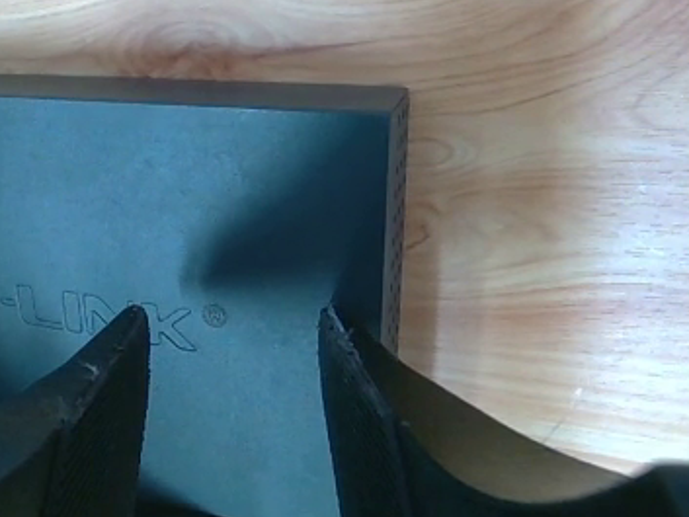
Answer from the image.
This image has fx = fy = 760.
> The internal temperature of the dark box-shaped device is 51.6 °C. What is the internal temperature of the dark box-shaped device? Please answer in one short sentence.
The internal temperature of the device is 51.6 °C.
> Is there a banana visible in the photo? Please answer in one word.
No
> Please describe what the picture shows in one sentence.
The picture shows two dark gripper fingers positioned over a dark, box-shaped device with raised lettering and a perforated side, which rests on a light wood-grain surface.
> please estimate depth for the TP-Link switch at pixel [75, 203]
It's about 16 cm away.
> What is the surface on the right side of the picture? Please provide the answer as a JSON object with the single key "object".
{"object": "wood-grain surface"}
